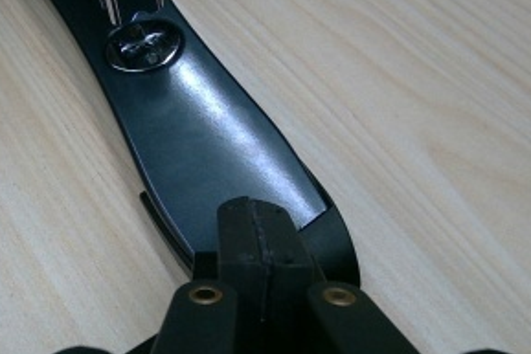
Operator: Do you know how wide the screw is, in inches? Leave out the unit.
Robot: 1.0
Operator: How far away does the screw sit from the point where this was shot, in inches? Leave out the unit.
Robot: 5.5
